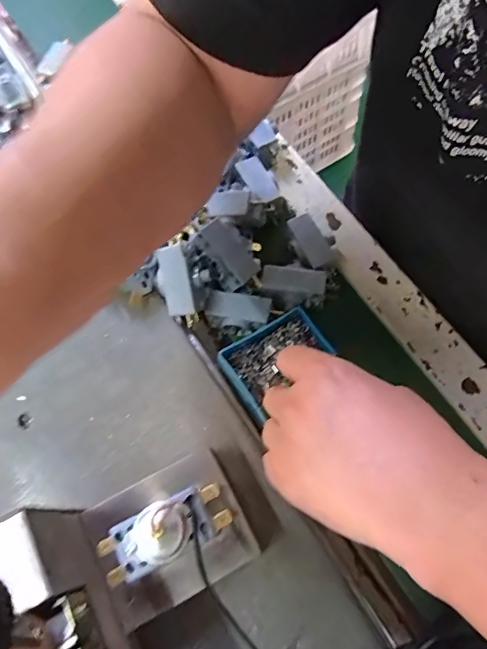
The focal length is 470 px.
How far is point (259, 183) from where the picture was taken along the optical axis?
37.3 centimetres

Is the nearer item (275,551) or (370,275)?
(275,551)

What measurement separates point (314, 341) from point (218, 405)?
0.08m

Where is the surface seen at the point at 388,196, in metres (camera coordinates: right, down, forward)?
(0.110, -0.097, 0.356)

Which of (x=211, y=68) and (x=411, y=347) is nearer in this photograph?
(x=211, y=68)

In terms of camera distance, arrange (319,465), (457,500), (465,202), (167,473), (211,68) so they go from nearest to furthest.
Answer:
1. (457,500)
2. (319,465)
3. (211,68)
4. (167,473)
5. (465,202)

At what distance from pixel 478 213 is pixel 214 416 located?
0.23 m

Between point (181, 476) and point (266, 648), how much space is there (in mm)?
103

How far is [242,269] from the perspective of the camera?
32.7cm

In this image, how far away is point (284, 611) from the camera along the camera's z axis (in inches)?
9.94

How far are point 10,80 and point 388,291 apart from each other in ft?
1.14

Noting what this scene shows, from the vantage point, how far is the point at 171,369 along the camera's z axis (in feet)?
1.03

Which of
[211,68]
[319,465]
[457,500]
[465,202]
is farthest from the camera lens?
[465,202]

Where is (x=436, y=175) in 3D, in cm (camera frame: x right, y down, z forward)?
(13.9, -10.7, 33.7)

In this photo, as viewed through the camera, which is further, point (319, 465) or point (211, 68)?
point (211, 68)

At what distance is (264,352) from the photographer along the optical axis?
0.33 m

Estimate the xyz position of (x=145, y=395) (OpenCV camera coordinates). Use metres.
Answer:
(-0.064, 0.046, 0.305)

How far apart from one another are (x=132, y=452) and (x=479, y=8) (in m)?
0.28

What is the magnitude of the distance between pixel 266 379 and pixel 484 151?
18.9 cm

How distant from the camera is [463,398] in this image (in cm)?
32.0

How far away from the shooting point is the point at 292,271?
34.5 cm

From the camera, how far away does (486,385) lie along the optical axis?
32.1cm

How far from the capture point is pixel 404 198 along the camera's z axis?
35.2 cm
